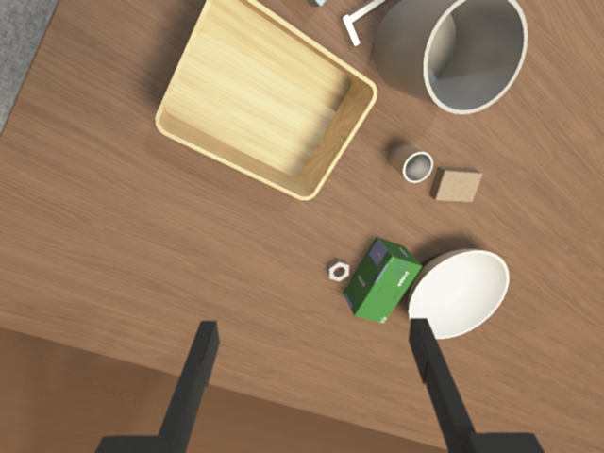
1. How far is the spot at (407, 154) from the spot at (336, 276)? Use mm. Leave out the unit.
180
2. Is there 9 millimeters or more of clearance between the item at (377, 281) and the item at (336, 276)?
Yes.
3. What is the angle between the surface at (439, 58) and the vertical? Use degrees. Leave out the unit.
90
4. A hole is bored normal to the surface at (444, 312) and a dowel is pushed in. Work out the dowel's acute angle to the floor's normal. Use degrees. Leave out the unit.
44
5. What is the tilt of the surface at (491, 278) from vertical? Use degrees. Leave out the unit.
35
